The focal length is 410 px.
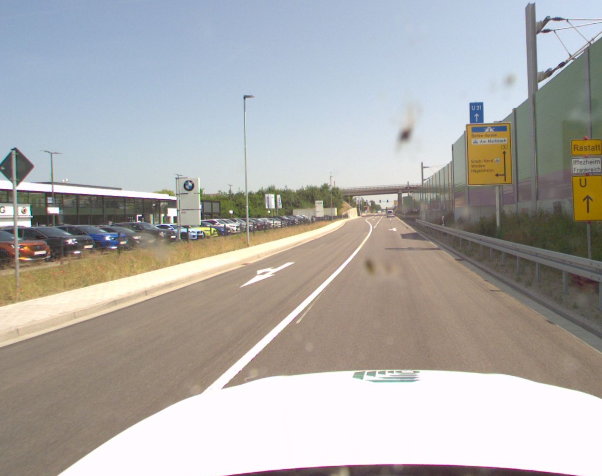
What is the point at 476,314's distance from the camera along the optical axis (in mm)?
6128

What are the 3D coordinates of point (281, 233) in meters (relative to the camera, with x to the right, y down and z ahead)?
(-1.01, -0.30, 29.03)

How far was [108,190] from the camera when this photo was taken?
68.1 metres

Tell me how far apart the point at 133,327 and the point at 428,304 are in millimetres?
4781

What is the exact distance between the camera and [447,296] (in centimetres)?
768

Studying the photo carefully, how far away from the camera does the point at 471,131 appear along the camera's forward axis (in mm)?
16145

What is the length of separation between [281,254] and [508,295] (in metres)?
12.3

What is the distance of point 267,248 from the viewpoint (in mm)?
20992

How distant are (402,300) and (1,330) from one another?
627 cm

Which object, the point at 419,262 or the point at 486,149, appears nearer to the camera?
the point at 419,262

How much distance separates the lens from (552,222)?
11681 mm

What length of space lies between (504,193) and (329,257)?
11503 mm

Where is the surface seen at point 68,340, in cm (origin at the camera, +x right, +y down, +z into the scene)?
(-317, 141, 671)

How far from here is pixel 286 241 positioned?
2571cm

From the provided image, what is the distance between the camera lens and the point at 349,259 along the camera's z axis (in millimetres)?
14519

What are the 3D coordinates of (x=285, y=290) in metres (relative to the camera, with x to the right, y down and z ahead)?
(-0.24, 1.10, 9.25)

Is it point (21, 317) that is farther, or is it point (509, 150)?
point (509, 150)

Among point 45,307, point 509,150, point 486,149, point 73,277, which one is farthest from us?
point 509,150

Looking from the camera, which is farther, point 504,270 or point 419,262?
point 419,262

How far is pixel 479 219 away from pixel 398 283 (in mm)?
15957

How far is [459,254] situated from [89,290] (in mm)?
11270

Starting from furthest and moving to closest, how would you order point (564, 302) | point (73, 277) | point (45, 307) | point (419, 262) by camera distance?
point (419, 262)
point (73, 277)
point (45, 307)
point (564, 302)

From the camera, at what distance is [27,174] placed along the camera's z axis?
9.80 meters
